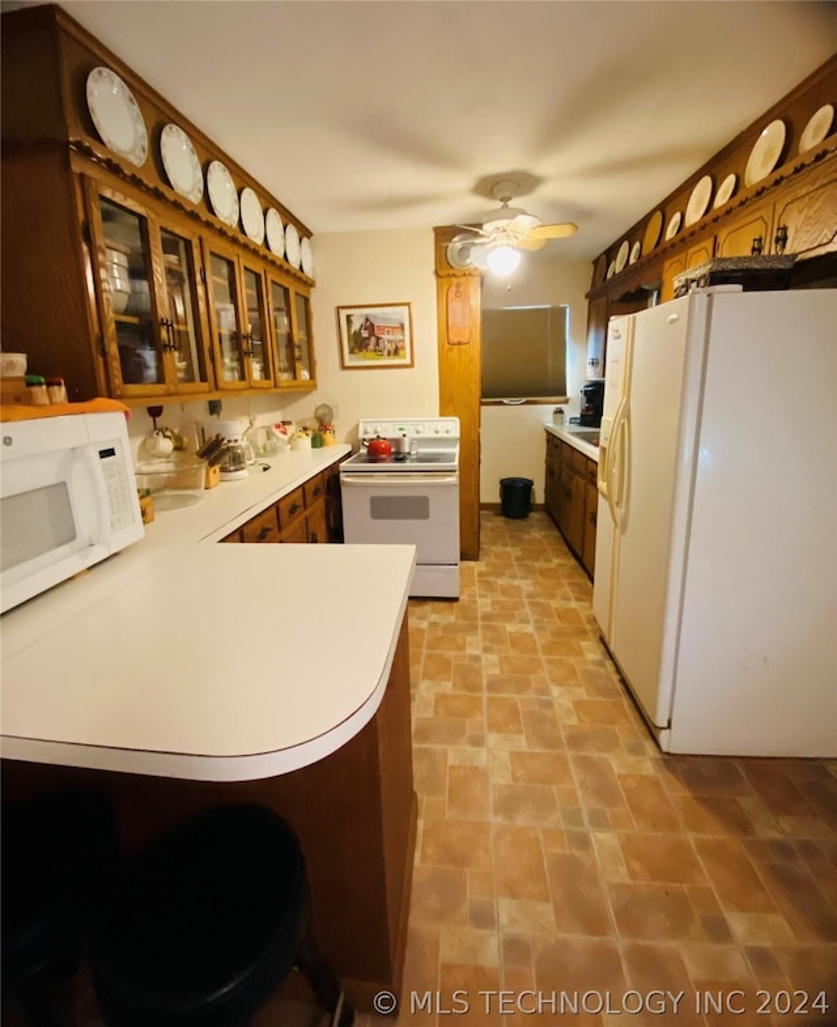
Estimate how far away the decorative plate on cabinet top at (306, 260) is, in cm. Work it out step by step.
Opposite edges: (307, 237), (307, 277)
Actual size ≈ 27.6 cm
Apparent size = 277 - 237 = 40 px
Focal length ≈ 490 px
Distance = focal length * actual size / apparent size = 490 * 27.6 / 40 = 338.1 cm
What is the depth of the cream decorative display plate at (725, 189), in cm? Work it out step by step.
Opposite edges: (736, 175), (713, 209)
Actual size ≈ 19.4 cm
Apparent size = sqrt((736 - 713)^2 + (209 - 175)^2) = 41 px
Distance = focal length * actual size / apparent size = 490 * 19.4 / 41 = 231.9 cm
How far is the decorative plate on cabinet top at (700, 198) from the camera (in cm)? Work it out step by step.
Opposite edges: (707, 175), (689, 227)
Actual size ≈ 28.5 cm
Apparent size = sqrt((707 - 689)^2 + (227 - 175)^2) = 55 px
Distance = focal length * actual size / apparent size = 490 * 28.5 / 55 = 253.9 cm
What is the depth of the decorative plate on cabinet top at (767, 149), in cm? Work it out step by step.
Opposite edges: (779, 118), (748, 188)
Actual size ≈ 31.4 cm
Apparent size = sqrt((779 - 748)^2 + (188 - 118)^2) = 77 px
Distance = focal length * actual size / apparent size = 490 * 31.4 / 77 = 199.8 cm
